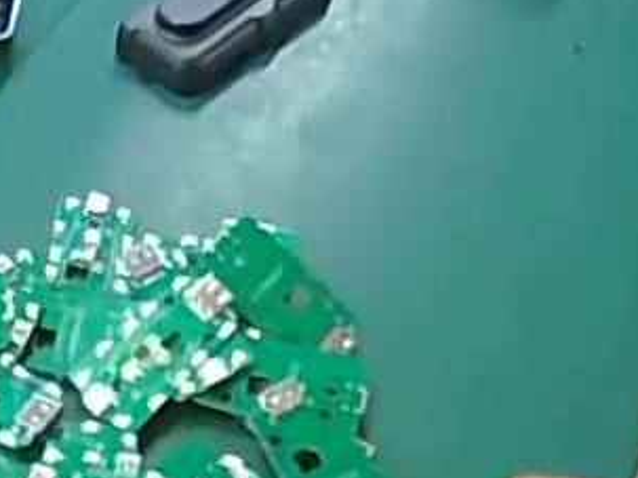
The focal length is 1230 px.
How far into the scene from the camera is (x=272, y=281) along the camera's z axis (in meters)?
0.470

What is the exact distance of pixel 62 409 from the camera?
0.435 m

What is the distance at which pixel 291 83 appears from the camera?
0.555m

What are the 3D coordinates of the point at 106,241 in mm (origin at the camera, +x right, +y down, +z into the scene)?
(-85, 1, 489)

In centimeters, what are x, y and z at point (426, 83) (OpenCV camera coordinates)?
(4.8, -7.1, 57.4)

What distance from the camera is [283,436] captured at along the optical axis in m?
0.437

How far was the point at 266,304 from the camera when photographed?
0.466 m

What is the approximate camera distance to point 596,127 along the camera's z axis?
60.5cm

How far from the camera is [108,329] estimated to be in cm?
45.2

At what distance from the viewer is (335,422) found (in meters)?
0.444

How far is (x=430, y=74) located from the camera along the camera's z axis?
57.6 centimetres
